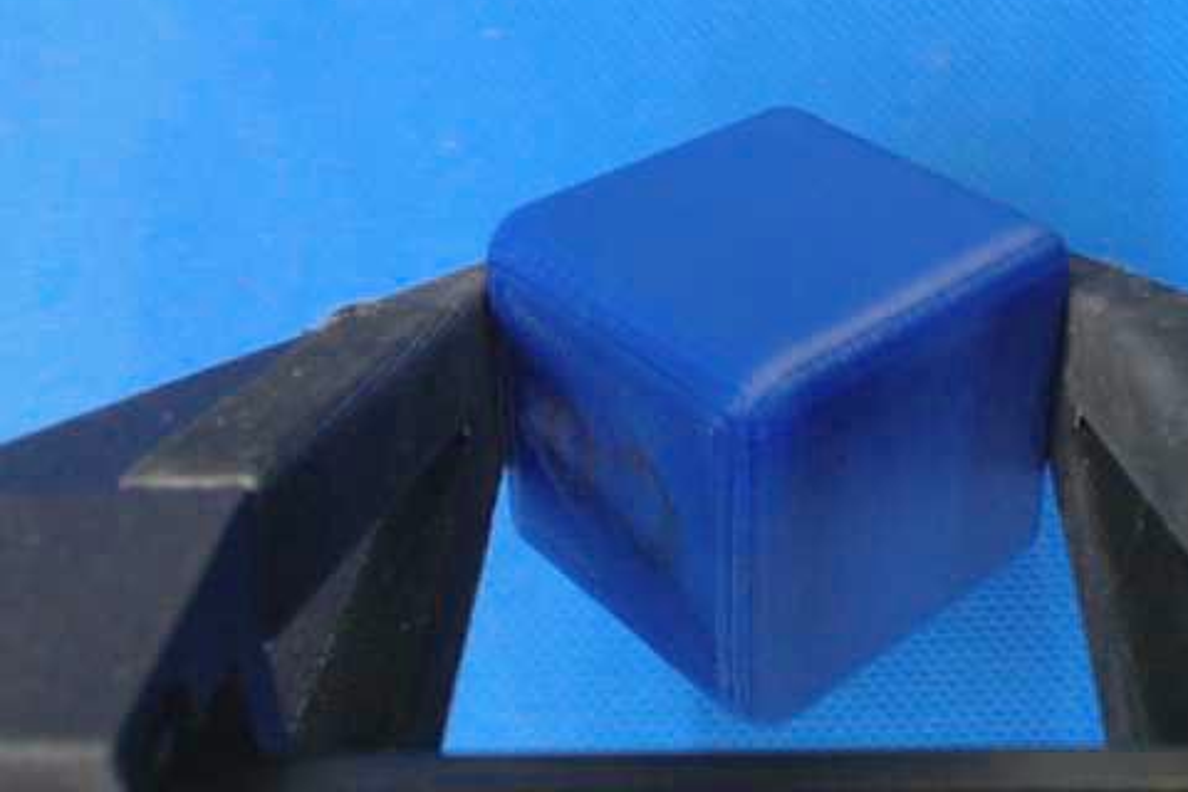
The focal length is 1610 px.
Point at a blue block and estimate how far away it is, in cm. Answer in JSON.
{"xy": [780, 397], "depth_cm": 12.4}
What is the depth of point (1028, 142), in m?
0.195
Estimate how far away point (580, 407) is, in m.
0.140
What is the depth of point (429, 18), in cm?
20.1
